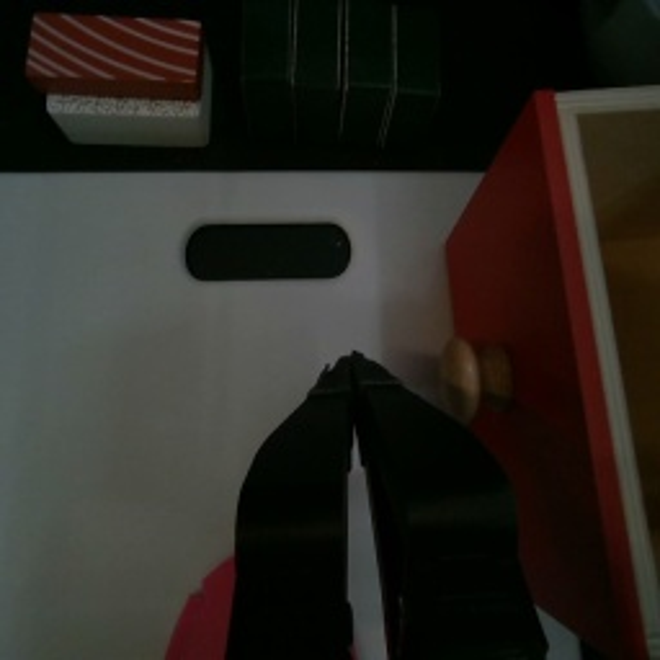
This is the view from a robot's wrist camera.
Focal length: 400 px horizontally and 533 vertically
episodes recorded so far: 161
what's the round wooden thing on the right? It's a knob on the front of the drawer.
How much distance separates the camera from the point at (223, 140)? Maybe 8.9 inches.
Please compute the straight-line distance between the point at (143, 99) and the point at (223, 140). approx 1.7 inches
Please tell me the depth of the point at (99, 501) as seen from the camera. It's 7.5 inches away.
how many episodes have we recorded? 161 episodes
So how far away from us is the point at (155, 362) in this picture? It's about 8.0 inches away.
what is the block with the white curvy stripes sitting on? a whitish block with a speckled edge
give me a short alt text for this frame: Dim wrist-camera view of a closed black gripper over a white surface, beside an open drawer.
